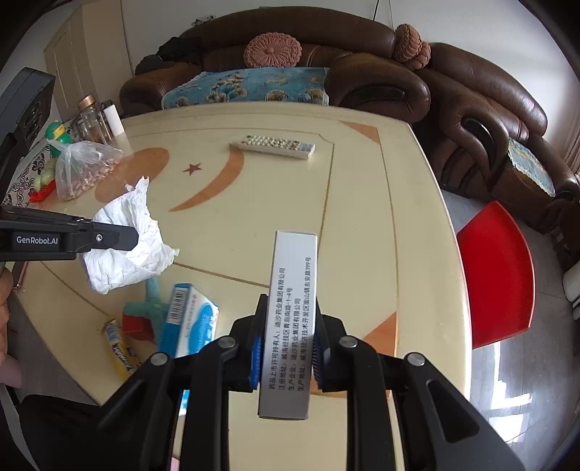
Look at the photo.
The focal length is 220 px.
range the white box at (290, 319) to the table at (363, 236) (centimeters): 22
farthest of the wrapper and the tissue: wrapper
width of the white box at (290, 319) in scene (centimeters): 2
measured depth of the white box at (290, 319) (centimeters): 9
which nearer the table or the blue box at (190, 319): blue box
